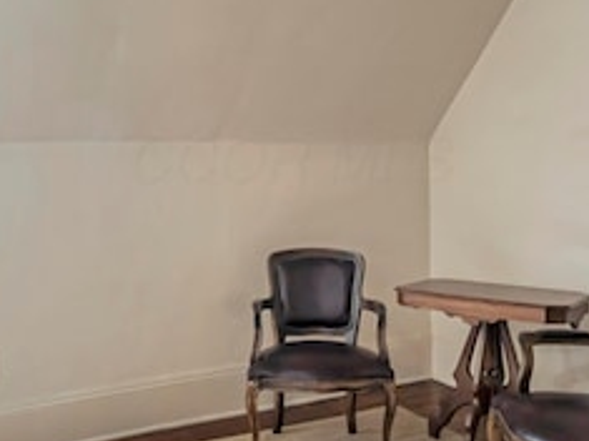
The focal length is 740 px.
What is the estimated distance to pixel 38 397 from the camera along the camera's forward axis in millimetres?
3482

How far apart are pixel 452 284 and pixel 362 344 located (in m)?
0.82

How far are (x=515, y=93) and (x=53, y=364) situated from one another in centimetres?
265

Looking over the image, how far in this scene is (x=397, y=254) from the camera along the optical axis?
4.42 meters

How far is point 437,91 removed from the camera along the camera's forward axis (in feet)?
13.7

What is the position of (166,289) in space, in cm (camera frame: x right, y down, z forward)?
(-64, 33, 378)

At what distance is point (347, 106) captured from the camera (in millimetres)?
4012

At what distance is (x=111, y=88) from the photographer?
11.1 ft

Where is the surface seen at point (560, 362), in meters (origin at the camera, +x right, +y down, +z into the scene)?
(1.29, 0.68, 3.71)

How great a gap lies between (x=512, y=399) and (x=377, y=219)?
180 cm

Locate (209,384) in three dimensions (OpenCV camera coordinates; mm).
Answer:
(-439, 828, 3904)

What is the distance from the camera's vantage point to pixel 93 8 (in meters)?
3.06

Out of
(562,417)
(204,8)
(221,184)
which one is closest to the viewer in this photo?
(562,417)

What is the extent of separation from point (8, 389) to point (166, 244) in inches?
38.1

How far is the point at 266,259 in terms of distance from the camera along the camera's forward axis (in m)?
4.02

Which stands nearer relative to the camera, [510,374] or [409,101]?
[510,374]

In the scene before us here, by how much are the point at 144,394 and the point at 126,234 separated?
2.59 ft

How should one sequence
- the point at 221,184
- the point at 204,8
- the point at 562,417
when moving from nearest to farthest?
the point at 562,417 → the point at 204,8 → the point at 221,184

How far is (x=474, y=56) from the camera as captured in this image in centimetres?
403

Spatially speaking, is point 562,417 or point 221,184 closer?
point 562,417

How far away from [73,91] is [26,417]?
1.48m

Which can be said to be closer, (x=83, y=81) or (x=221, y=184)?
(x=83, y=81)

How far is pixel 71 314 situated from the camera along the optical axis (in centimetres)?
355
